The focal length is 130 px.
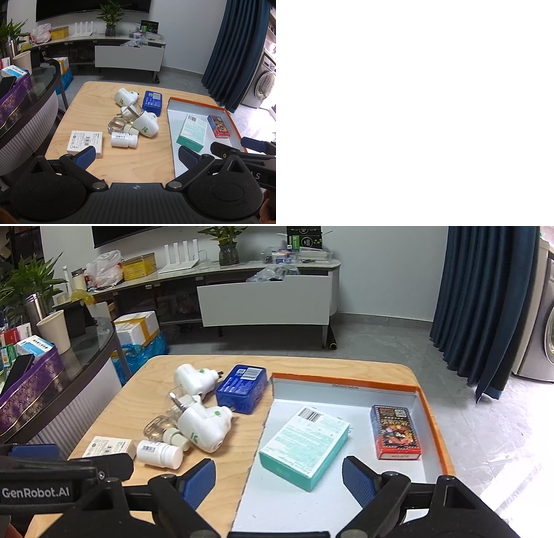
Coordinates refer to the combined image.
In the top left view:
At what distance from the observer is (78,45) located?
102.2cm

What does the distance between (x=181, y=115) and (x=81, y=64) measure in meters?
1.148

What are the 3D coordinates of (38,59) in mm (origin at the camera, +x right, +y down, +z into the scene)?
(-477, -285, 438)

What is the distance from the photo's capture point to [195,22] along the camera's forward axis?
3.557ft

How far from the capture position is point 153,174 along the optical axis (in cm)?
25.4

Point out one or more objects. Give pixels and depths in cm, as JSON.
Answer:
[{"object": "tray", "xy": [229, 120], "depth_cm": 36.0}, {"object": "wooden table", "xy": [82, 110], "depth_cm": 36.6}, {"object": "teal box", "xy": [192, 133], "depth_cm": 30.6}, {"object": "white box", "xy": [85, 143], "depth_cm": 25.8}, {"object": "blue box", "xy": [152, 102], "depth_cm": 38.0}, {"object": "white pill bottle", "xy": [124, 140], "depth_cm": 27.6}]

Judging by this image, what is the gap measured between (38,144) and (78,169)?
1.535ft

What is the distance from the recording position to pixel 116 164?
0.262 m

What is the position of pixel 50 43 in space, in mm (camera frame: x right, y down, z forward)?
(-859, -740, 904)

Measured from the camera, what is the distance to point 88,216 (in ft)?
0.123

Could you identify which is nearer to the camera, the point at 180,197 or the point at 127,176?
the point at 180,197

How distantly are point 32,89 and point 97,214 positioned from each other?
0.459m

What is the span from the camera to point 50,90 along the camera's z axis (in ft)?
1.131

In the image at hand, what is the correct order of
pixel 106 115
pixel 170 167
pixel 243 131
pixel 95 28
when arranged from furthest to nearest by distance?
pixel 95 28 → pixel 243 131 → pixel 106 115 → pixel 170 167

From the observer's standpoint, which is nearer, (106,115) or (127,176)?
(127,176)

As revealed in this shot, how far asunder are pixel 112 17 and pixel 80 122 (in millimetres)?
1120

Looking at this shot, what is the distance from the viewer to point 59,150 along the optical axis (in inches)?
10.15

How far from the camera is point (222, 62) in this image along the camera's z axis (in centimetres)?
109.1
